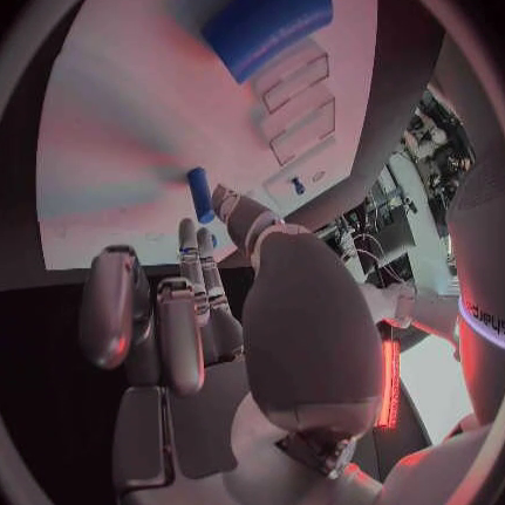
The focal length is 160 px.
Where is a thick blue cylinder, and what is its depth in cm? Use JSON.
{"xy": [197, 177], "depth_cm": 12.0}
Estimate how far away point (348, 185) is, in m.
0.337
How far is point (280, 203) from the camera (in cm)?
26.6
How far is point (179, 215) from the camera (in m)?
0.181
